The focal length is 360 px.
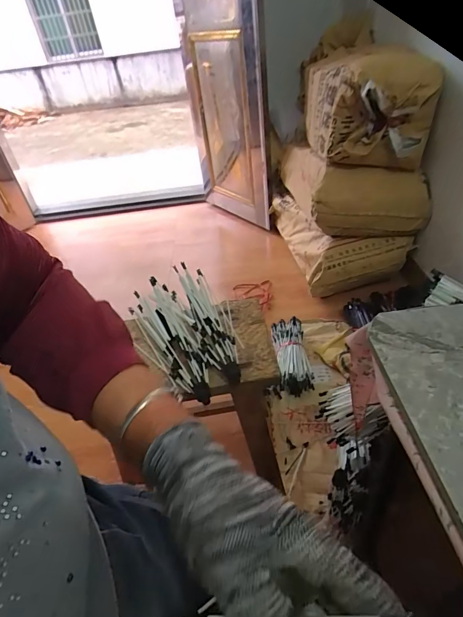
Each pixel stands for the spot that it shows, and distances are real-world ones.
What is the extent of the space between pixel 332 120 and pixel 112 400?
1236 millimetres

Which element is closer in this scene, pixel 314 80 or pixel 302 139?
pixel 314 80

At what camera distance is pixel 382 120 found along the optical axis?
1.157m

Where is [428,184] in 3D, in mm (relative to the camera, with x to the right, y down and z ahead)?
(755, -473, 1385)

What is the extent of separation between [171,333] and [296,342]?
27.18 inches

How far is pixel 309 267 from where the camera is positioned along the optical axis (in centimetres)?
167.4

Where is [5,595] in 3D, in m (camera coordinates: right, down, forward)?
(-0.086, 0.109, 0.138)

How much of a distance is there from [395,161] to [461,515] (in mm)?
1282

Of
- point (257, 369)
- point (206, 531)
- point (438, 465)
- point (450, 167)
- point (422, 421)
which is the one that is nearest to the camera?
point (206, 531)

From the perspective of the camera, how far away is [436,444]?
0.818 ft

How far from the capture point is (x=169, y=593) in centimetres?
30.7

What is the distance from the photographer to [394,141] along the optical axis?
1.174 meters

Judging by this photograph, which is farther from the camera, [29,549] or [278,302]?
[278,302]

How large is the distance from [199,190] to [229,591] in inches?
112.73

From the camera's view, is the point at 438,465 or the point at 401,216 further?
the point at 401,216

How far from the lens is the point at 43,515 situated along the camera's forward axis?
158mm

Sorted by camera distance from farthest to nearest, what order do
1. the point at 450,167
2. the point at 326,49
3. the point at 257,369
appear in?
1. the point at 326,49
2. the point at 450,167
3. the point at 257,369

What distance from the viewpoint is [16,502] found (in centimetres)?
15.0

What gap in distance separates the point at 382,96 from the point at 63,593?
1337mm

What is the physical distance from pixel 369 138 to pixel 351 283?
55.6cm

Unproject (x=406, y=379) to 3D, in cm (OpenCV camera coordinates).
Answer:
(14.1, 5.7, 29.1)

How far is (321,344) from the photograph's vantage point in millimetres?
1363

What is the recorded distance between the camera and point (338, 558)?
0.174 m
